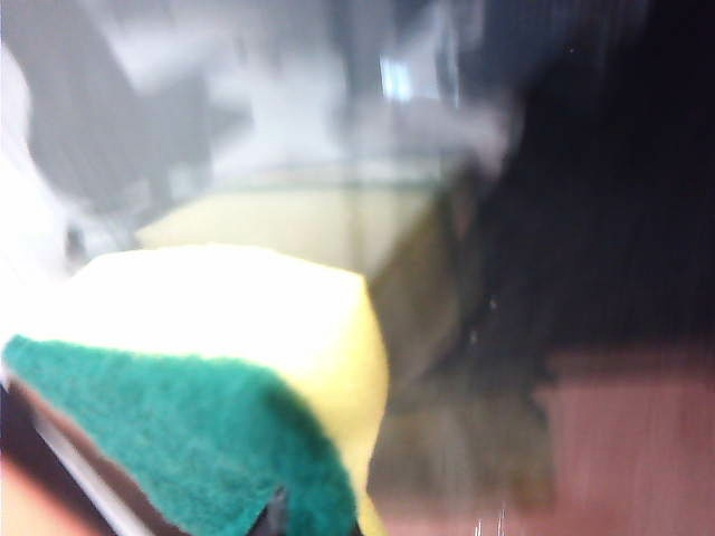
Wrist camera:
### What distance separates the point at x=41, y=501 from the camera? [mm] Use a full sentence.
In this image, the depth of the point at x=41, y=501 is roughly 411 millimetres.

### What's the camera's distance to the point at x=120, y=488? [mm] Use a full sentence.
The camera sees the point at x=120, y=488 at a depth of 426 millimetres.

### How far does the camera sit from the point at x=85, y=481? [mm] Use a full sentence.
The estimated depth of the point at x=85, y=481 from the camera is 428 millimetres.

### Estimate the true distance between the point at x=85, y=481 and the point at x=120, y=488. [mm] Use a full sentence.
A straight line from the point at x=85, y=481 to the point at x=120, y=488 would be 31 millimetres long.

